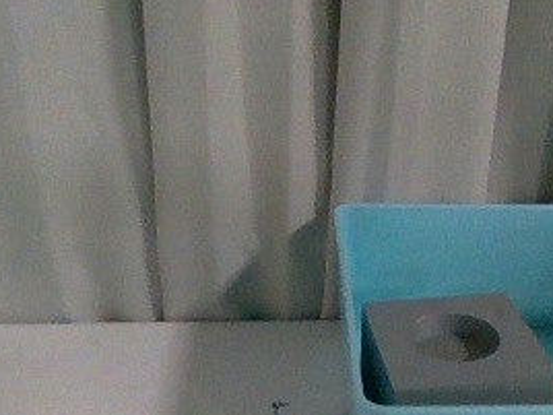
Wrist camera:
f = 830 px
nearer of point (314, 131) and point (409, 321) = point (409, 321)
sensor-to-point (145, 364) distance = 58.0 cm
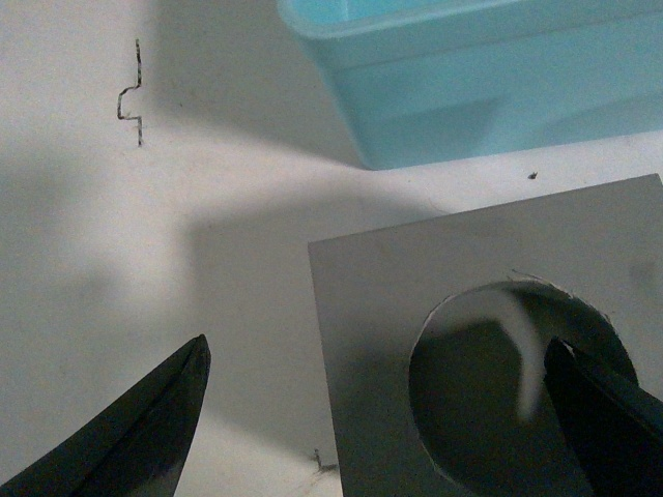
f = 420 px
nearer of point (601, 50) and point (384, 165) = point (601, 50)
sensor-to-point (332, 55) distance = 10.5 cm
